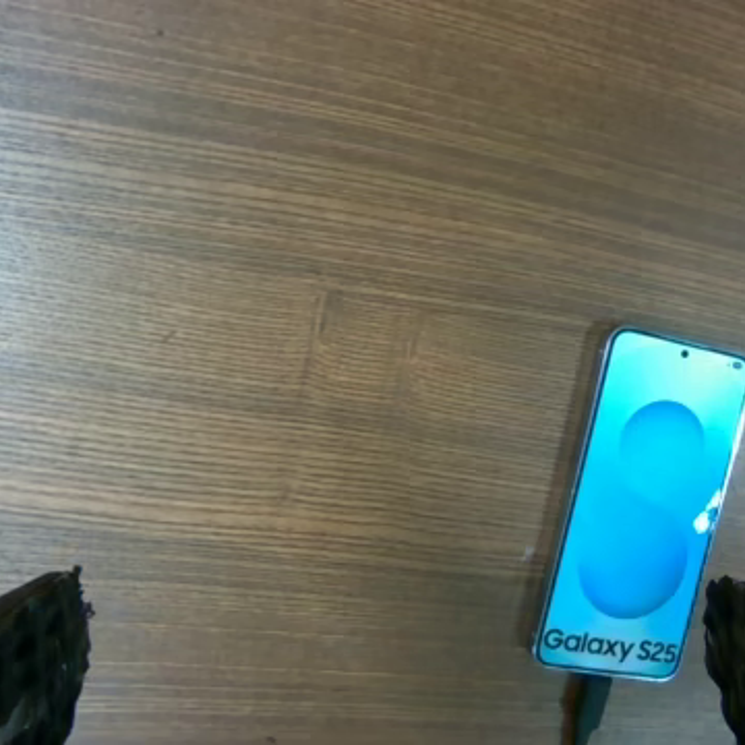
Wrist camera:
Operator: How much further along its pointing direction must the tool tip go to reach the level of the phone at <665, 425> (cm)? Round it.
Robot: 17 cm
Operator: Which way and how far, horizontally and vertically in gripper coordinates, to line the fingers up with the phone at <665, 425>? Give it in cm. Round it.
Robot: 11 cm right, then 7 cm down
